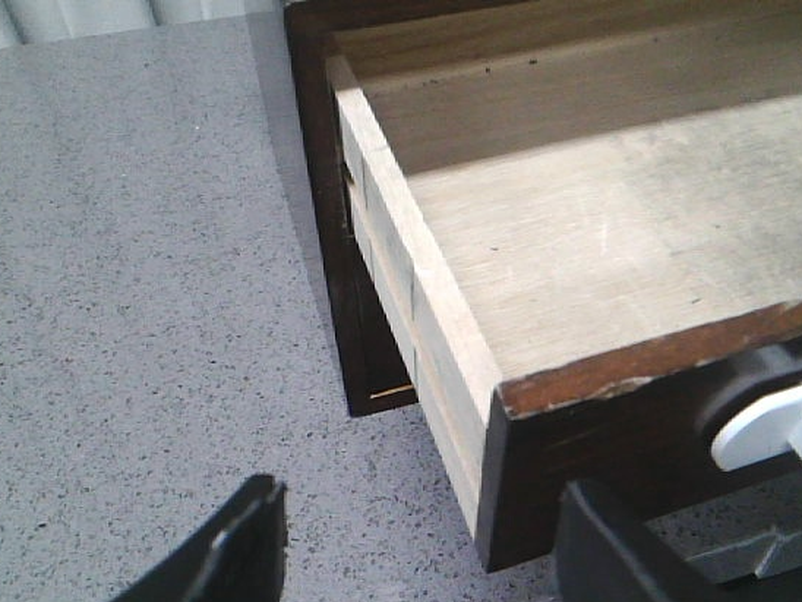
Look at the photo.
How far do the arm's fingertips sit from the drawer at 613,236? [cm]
19.8
